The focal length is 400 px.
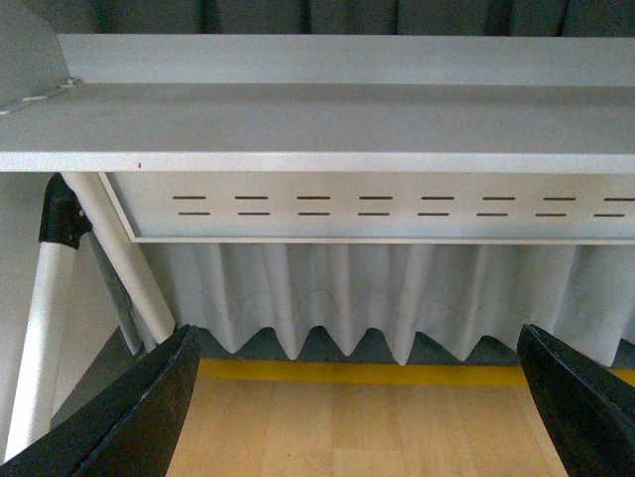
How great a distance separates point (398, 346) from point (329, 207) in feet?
1.174

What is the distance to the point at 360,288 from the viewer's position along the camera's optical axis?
29.04 inches

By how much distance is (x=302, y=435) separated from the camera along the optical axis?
70.2cm

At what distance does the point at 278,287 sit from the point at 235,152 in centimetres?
34.8

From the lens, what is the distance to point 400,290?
2.380 feet

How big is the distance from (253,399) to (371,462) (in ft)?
0.814

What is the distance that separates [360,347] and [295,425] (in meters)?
0.214

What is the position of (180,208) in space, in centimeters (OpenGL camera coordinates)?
(-18.4, 4.8, -53.0)

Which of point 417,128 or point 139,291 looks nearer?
point 417,128

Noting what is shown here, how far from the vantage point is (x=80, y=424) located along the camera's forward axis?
0.066 metres

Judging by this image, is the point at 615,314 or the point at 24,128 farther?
the point at 615,314

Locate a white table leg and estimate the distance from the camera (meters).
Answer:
(120,258), 0.551 meters

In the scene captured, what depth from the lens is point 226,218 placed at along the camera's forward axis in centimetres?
53.3

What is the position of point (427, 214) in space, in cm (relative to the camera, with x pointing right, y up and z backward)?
(15.1, 4.1, -54.5)

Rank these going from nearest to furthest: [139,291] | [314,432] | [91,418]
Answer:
[91,418] < [139,291] < [314,432]

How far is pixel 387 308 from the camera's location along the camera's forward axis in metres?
0.759

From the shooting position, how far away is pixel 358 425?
0.717 meters

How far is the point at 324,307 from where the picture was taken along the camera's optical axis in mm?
770
